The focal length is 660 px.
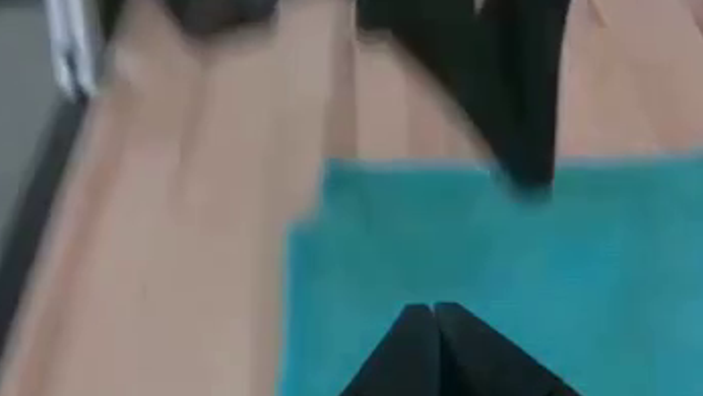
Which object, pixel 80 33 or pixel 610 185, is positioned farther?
pixel 80 33

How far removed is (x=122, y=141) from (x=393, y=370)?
28.7 cm

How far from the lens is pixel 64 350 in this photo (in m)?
0.253

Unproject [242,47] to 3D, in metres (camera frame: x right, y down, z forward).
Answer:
(-0.061, -0.085, 0.377)

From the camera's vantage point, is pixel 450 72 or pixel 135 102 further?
pixel 135 102

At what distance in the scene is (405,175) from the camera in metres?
0.294

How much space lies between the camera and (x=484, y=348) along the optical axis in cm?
8.6

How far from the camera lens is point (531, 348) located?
0.746ft

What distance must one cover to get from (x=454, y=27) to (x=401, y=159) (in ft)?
0.356

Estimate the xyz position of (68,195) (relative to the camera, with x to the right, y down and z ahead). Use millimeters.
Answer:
(-133, -1, 312)

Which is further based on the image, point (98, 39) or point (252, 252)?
point (98, 39)

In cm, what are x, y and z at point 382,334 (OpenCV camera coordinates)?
(1.1, 5.0, 24.0)

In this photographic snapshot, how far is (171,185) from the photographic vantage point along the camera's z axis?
30.9 cm

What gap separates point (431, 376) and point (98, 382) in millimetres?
198

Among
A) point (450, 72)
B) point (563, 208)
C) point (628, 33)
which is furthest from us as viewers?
point (628, 33)

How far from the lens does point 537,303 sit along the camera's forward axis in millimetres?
240

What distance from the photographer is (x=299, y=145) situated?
31.6cm

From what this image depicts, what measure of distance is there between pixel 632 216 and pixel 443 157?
0.084m

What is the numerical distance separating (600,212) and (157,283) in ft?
0.597

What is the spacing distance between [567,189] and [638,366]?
0.275ft

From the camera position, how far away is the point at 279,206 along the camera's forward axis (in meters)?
0.291

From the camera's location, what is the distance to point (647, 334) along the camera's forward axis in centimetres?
22.5

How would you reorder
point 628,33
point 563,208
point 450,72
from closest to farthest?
point 450,72 < point 563,208 < point 628,33
